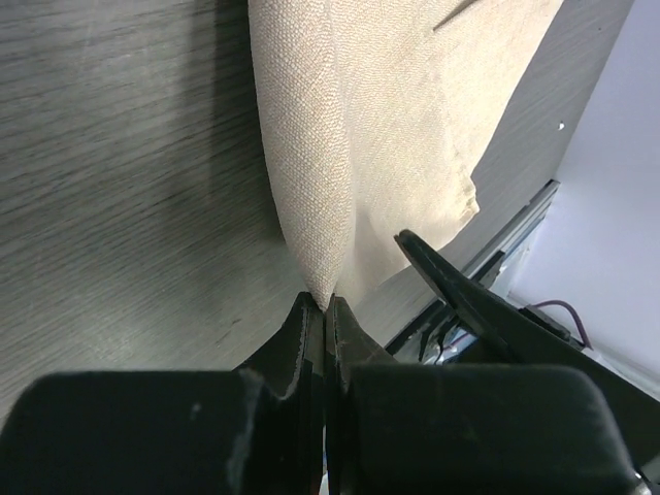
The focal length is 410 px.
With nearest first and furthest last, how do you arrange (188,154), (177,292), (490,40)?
(188,154)
(177,292)
(490,40)

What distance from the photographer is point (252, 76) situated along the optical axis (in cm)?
13.6

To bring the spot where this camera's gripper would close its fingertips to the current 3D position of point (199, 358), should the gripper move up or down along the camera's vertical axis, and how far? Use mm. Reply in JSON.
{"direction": "down", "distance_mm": 33}

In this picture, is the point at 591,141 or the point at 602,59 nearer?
the point at 602,59

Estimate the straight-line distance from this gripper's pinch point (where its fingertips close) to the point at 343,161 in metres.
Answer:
0.050

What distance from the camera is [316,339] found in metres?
0.094

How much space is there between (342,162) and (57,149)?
0.266ft

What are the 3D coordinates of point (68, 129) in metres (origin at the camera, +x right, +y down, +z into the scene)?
(-0.067, -0.031, 0.103)

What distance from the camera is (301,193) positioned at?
0.441ft

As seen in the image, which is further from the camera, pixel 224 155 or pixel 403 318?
pixel 403 318

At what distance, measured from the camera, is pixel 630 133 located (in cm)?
57.7

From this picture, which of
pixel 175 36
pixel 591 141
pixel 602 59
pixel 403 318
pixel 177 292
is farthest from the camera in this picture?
pixel 591 141

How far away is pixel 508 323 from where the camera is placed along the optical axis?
0.163m

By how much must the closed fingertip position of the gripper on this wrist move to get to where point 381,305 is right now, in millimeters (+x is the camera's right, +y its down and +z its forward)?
(45, 28, 187)

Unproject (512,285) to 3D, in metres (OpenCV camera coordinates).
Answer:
(0.370, 0.072, 0.825)

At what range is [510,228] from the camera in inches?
22.75

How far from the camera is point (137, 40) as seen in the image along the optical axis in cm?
10.4

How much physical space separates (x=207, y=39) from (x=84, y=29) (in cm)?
3.4

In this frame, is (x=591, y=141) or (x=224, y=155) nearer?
(x=224, y=155)

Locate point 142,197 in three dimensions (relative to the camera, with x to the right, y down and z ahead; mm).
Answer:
(-60, -17, 128)

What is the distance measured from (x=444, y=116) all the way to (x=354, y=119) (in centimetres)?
8.1

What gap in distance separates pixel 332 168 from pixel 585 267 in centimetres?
75.4

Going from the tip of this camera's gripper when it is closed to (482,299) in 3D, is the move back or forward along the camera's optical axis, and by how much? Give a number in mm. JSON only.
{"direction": "forward", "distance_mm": 19}

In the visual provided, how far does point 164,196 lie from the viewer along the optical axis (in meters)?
0.133

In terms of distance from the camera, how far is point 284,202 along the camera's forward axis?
13.9cm

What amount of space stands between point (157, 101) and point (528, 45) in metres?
0.273

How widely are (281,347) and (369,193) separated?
5.60 inches
